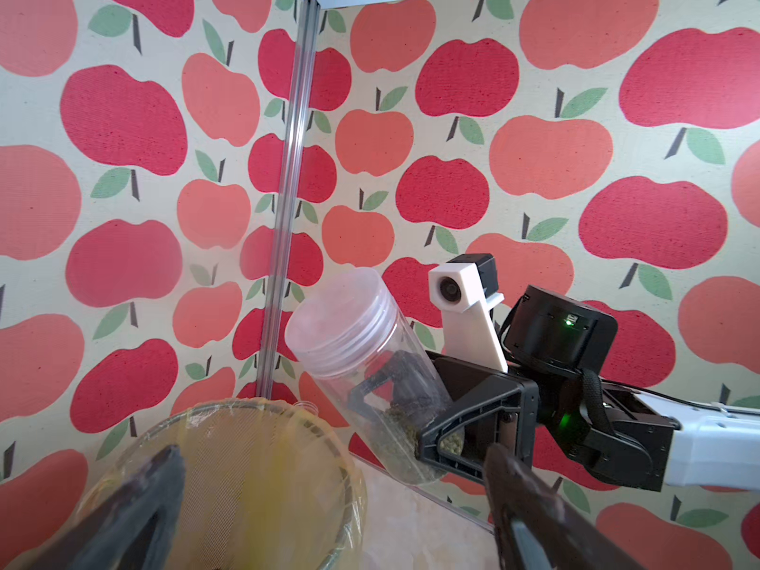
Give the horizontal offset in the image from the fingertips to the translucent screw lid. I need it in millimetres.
Taken left-right from the claw, the translucent screw lid is located 2 mm to the right.
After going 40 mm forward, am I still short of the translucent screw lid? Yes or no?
yes
